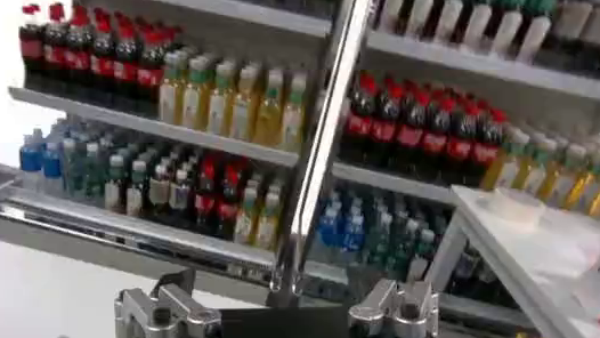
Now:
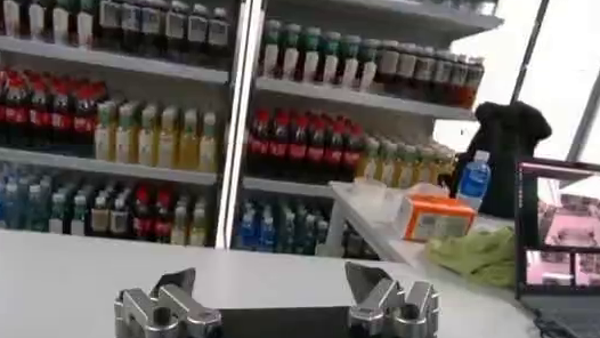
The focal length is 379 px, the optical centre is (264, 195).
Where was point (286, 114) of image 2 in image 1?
[401, 86]
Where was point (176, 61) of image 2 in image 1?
[267, 3]
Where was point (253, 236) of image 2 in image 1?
[335, 237]
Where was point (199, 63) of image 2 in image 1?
[296, 7]
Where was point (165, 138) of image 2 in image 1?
[241, 103]
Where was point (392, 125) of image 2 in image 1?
[543, 111]
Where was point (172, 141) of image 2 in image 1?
[249, 107]
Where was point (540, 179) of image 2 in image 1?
out of view
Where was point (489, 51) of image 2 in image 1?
out of view
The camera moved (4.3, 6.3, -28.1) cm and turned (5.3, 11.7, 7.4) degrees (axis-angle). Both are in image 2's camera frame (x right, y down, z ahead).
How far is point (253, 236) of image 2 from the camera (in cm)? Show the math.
Same point in image 1: (335, 237)
Lens distortion: small
With the camera's turn undone = (335, 237) rotated by (-5.3, -11.7, -7.4) degrees = (264, 267)
Disparity in y = 267 − 236 = 31 px
Pixels from centre = 267 − 195 = 72 px
Depth = (focal length × move down − pixels from centre × move ahead) / disparity = (379 × 6.3 − 72 × (-28.1)) / 31 = (2387.7 − (-2023.2)) / 31 = 4410.9 / 31 = 142.3 cm
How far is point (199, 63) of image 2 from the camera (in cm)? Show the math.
Same point in image 1: (296, 7)
Lens distortion: small
With the camera's turn undone = (296, 7) rotated by (-5.3, -11.7, -7.4) degrees = (197, 50)
Disparity in y = 50 − 63 = -13 px
Pixels from centre = 50 − 195 = -145 px
Depth = (focal length × move down − pixels from centre × move ahead) / disparity = (379 × 6.3 − (-145) × (-28.1)) / (-13) = (2387.7 − 4074.5) / (-13) = -1686.8 / (-13) = 129.8 cm
